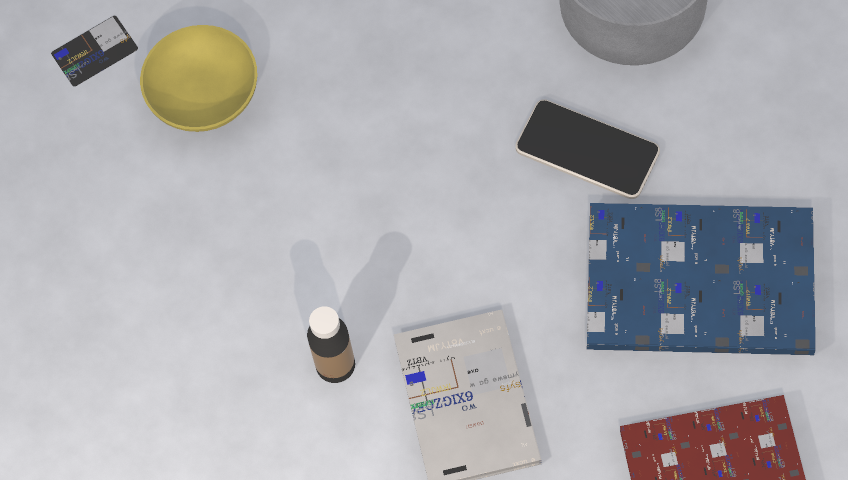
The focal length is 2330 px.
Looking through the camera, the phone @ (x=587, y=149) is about 2.55 m away.
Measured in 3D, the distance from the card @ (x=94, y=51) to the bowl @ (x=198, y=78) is 0.13 m.
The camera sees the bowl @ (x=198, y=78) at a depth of 2.62 m.
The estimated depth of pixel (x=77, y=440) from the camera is 2.45 m.
